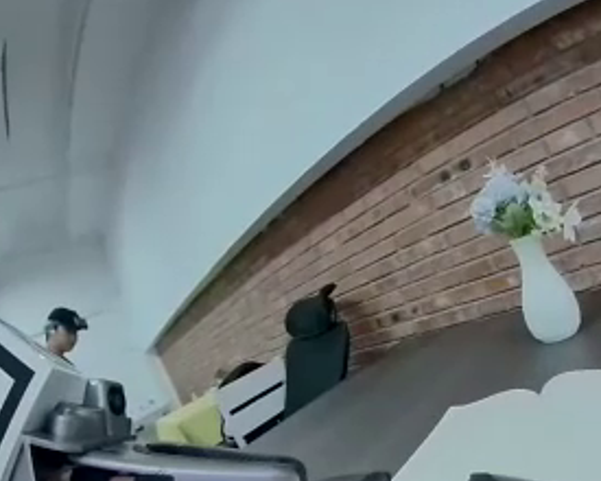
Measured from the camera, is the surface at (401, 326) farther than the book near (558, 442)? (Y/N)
Y

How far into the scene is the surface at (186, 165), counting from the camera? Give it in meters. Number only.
1.996

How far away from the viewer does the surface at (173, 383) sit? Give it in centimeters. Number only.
409.1

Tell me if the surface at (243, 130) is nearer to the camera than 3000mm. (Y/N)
Y

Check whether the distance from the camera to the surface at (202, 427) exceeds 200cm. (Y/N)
N

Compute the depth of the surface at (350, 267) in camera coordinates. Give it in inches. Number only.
50.7

